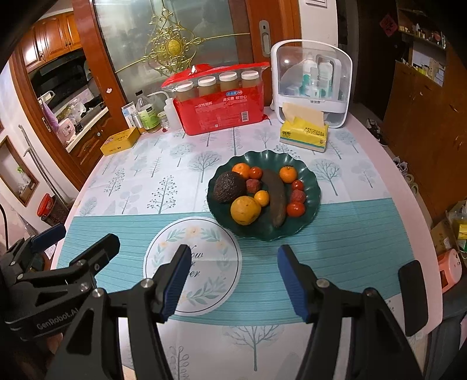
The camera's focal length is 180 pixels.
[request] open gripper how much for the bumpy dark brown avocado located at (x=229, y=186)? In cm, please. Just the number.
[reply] 6.4
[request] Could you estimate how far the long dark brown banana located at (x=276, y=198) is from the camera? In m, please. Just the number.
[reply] 0.332
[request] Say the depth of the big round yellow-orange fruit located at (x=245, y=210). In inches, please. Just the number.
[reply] 12.3
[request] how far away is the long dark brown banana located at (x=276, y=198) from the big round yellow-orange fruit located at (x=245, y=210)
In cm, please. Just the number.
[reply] 6.6
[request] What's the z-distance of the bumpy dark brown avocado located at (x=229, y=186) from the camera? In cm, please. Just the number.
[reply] 34.5
